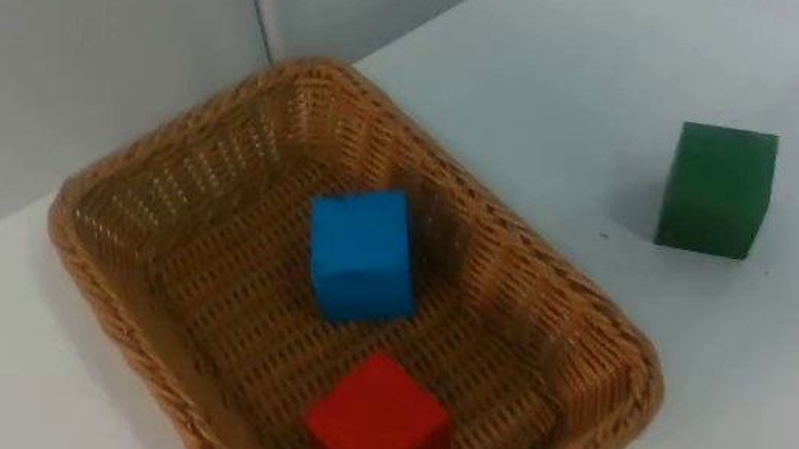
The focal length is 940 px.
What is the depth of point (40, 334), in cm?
55.0
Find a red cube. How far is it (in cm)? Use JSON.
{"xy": [378, 421], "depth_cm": 42.6}
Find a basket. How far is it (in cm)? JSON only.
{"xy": [179, 233], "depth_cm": 55.8}
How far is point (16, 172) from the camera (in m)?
0.582
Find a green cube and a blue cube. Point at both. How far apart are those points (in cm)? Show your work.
Green cube: at (718, 192), depth ≈ 49.0 cm
Blue cube: at (361, 249), depth ≈ 47.8 cm
Difference across the image ≈ 18.6 cm
Depth difference = 49.0 − 47.8 = 1.2 cm
Distance = √(difference across the image² + depth difference²) = √(18.6² + 1.2²) = 18.6 cm
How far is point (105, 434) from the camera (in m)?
0.508
